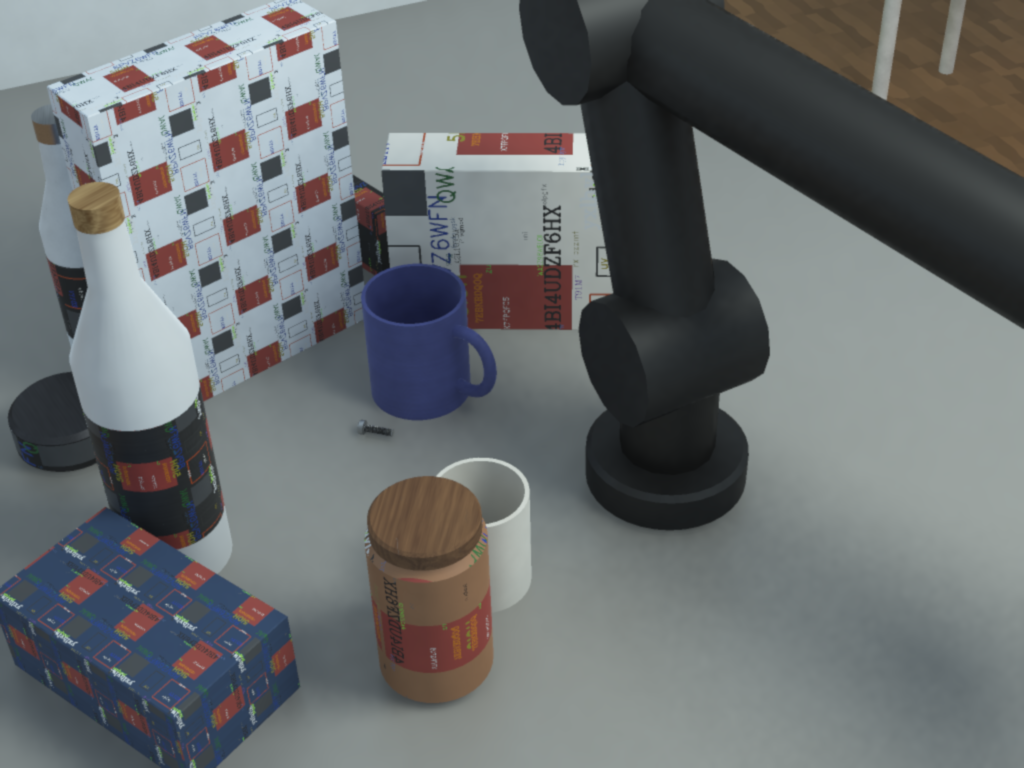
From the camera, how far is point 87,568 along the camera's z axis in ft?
3.196

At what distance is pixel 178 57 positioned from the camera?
1070 millimetres

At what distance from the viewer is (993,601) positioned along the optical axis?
1027 millimetres

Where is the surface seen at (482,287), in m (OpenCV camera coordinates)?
(-0.024, -0.079, 1.241)

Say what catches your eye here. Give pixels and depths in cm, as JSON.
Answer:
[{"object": "box", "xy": [500, 222], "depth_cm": 119.9}]

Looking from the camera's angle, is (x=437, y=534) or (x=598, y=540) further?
(x=598, y=540)

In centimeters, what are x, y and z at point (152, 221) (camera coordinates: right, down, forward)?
(-25.8, -11.7, 108.6)

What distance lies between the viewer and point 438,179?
1175 mm

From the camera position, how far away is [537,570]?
1.059 m

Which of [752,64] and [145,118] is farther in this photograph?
[145,118]

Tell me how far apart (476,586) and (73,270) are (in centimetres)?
44.4

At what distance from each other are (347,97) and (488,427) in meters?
0.540

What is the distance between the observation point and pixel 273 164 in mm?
1135

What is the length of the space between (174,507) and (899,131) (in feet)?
1.700

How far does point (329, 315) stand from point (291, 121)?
0.617 feet

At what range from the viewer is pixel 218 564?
1061mm

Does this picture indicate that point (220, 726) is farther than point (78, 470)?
No

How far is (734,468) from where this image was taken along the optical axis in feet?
3.551
